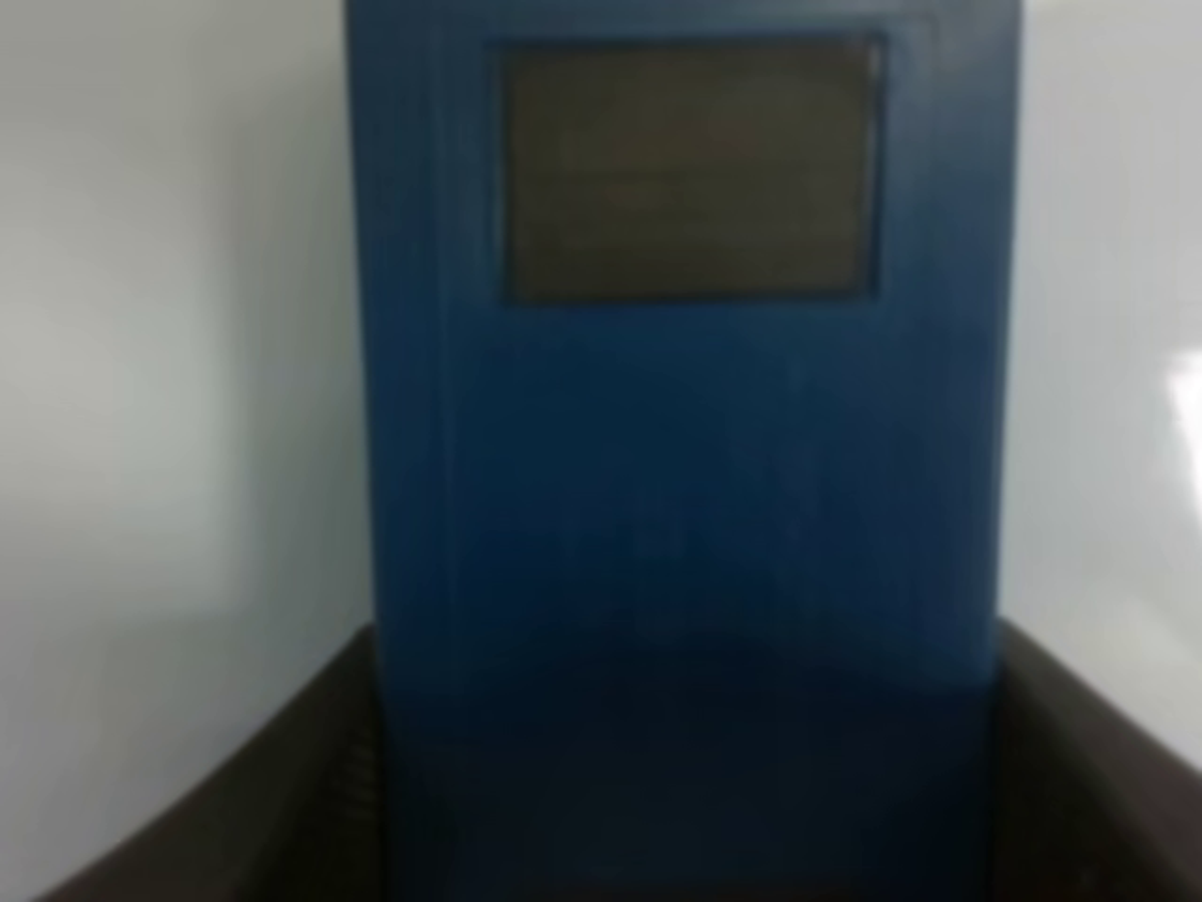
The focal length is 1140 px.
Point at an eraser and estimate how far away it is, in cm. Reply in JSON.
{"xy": [686, 468], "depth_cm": 9.5}
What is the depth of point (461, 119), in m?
0.090
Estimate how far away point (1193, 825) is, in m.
0.079
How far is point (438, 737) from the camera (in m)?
0.100
